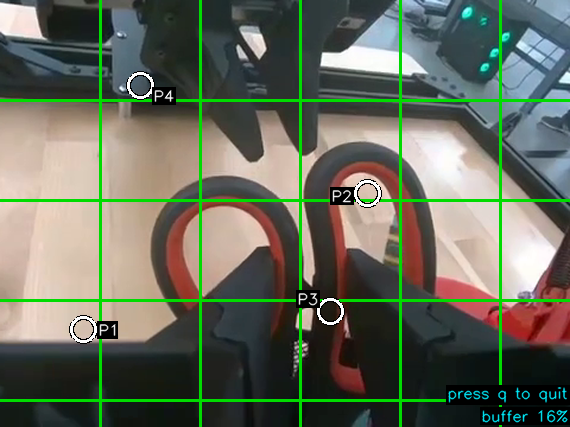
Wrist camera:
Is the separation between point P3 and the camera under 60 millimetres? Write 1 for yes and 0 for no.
0
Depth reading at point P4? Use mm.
331 millimetres.
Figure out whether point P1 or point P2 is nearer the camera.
Point P1.
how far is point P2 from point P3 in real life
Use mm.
271 millimetres.
